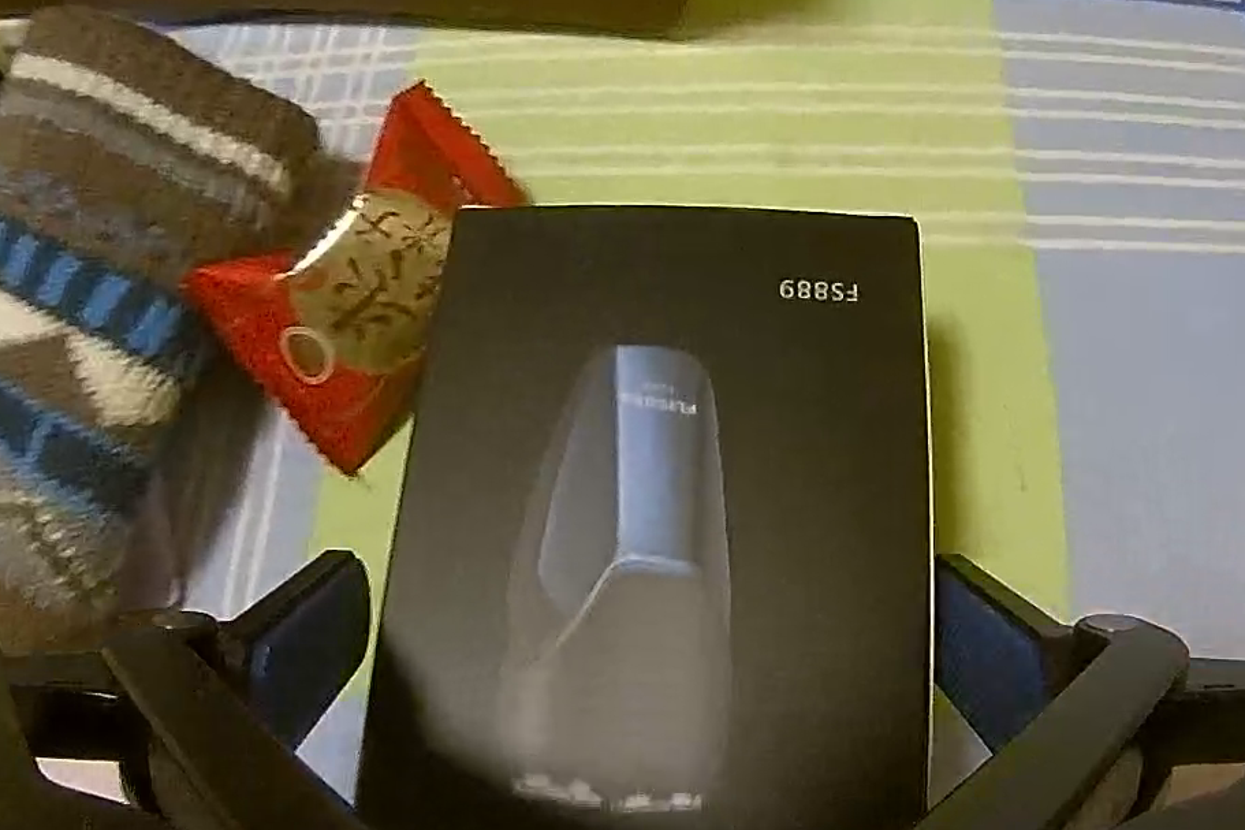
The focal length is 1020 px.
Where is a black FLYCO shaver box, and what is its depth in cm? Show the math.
Location: (655, 628)
Endpoints: (397, 528), (929, 528)
Span in the image = 929 − 397 = 532 px
Actual span ≈ 6.9 cm
Distance = focal length × actual span ÷ span in the image = 1020 × 6.9 ÷ 532 = 13.2 cm
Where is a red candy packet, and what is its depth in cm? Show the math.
Location: (328, 324)
Endpoints: (260, 384), (498, 164)
Span in the image = √((498 − 260)² + (384 − 164)²) = 324 px
Actual span ≈ 6.5 cm
Distance = focal length × actual span ÷ span in the image = 1020 × 6.5 ÷ 324 = 20.5 cm
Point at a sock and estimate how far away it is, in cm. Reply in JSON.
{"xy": [32, 368], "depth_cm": 17.4}
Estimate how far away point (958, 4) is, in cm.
23.9
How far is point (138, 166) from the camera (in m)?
0.193
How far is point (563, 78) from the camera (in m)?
0.241
